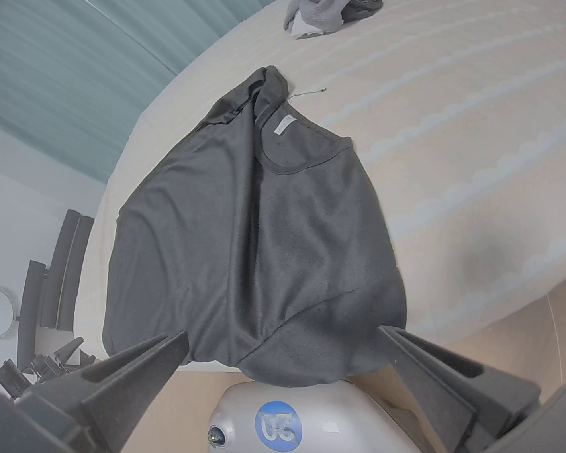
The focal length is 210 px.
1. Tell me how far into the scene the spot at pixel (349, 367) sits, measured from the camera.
5.5 in
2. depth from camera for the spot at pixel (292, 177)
8.5 in
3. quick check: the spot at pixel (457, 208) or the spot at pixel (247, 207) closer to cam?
The spot at pixel (457, 208)
